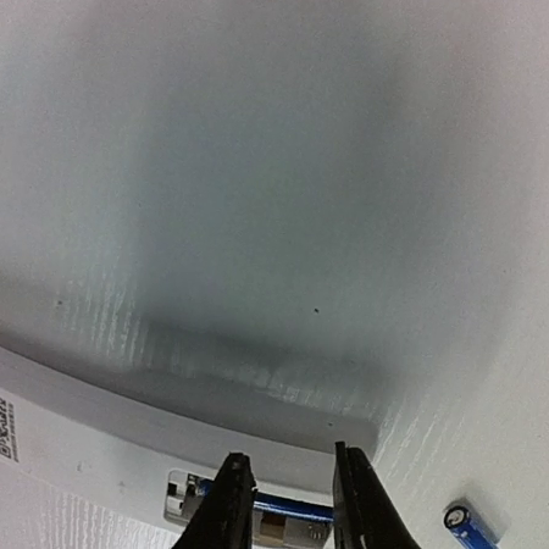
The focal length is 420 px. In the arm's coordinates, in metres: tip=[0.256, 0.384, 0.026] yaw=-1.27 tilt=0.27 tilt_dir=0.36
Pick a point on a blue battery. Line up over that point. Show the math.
Blue battery: at (458, 519)
Going straight down, the gripper lands at: (294, 409)
Offset right in the picture ≈ 0.060 m
Offset up in the picture ≈ -0.052 m
Picture right, in the arm's axes = (cos(yaw), sin(yaw)) = (cos(-1.27), sin(-1.27)) = (0.296, -0.955)
Picture up, in the arm's axes = (-sin(yaw), cos(yaw)) = (0.955, 0.296)
Move = offset right × picture right + offset up × picture up = 0.060 × (0.296, -0.955) + (-0.052) × (0.955, 0.296) = (-0.032, -0.073) m
Target = tip + move = (0.256, 0.384) + (-0.032, -0.073) = (0.224, 0.311) m
Length of the move = √((-0.032)² + (-0.073)²) = 0.080 m
Lined up before the move (within 0.02 m)? 0.080 ≥ 0.02, so no
